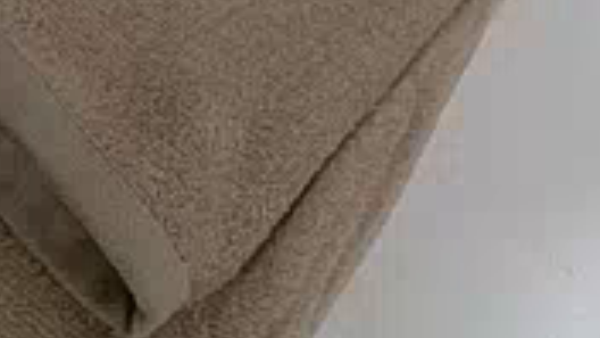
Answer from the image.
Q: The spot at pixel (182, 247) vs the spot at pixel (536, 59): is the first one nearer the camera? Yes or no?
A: Yes.
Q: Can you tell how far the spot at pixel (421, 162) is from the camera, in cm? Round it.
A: About 27 cm.
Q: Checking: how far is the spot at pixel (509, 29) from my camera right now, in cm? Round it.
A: About 31 cm.
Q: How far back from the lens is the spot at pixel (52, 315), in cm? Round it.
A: About 20 cm.
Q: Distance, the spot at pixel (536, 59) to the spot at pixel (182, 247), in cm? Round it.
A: About 18 cm.
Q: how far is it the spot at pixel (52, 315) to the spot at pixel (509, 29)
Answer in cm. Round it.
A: About 22 cm.
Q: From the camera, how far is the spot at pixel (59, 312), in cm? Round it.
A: About 20 cm.
